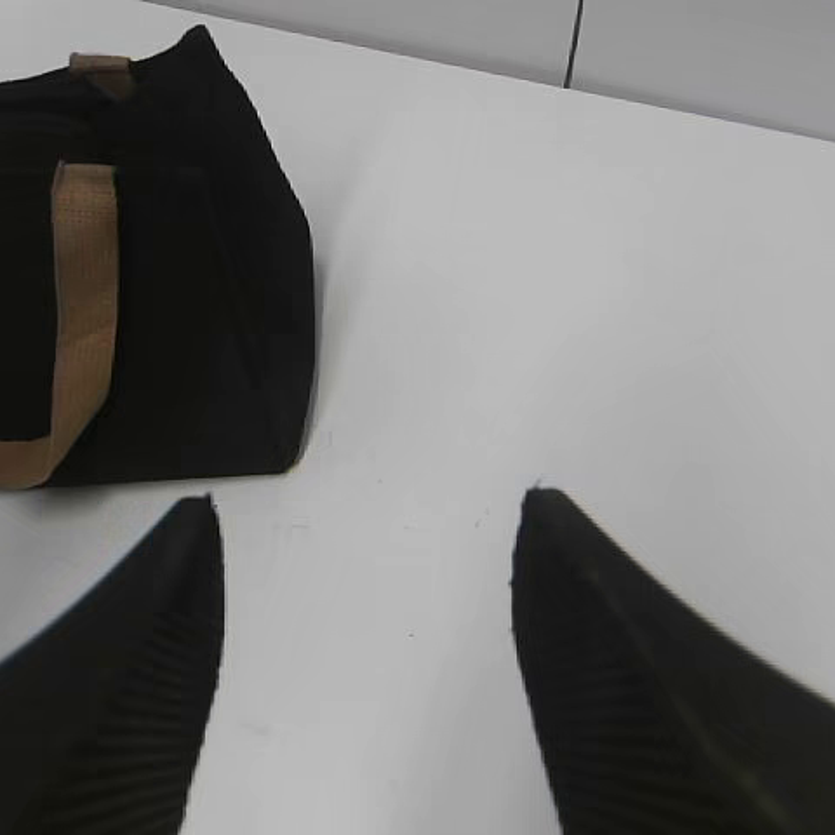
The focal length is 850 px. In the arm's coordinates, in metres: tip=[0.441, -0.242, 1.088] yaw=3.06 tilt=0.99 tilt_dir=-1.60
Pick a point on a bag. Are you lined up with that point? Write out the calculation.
Bag: at (63, 261)
Going straight down, the gripper lands at: (416, 811)
Offset right in the image ≈ -0.137 m
Offset up in the image ≈ 0.193 m
Image right, in the arm's axes = (cos(yaw), sin(yaw)) = (cos(3.06), sin(3.06)) = (-0.997, 0.082)
Image up, in the arm's axes = (-sin(yaw), cos(yaw)) = (-0.082, -0.997)
Move = offset right × image right + offset up × image up = -0.137 × (-0.997, 0.082) + 0.193 × (-0.082, -0.997) = (0.121, -0.204) m
Target = tip + move = (0.441, -0.242) + (0.121, -0.204) = (0.562, -0.446) m
Length of the move = √(0.121² + (-0.204)²) = 0.237 m
Lined up (within 0.02 m)? 0.237 ≥ 0.02, so no
